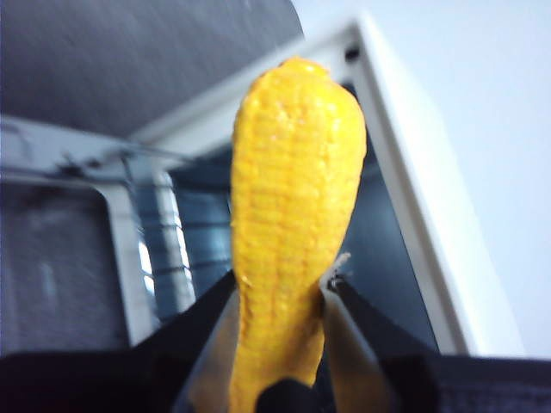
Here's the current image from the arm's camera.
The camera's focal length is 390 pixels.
Question: So how far away from us is the corn at (293,224) in this picture?
Answer: about 10.8 centimeters

Question: What is the distance between the spot at (514,267) and the corn at (293,224), measured point to point?
Answer: about 50.5 centimeters

Question: Say whether the spot at (484,24) sits closer to the lens than the spot at (262,275) does.
Answer: no

Question: Which has the larger depth value, the spot at (469,18) or the spot at (76,203)?
Answer: the spot at (469,18)

Question: Distance of the spot at (469,18) relative to the spot at (245,152)?
Answer: about 56.1 centimeters

Question: the spot at (245,152) vs the spot at (352,16), which is further away
Answer: the spot at (352,16)

Question: The spot at (514,267) — depth?
Answer: about 50.7 centimeters

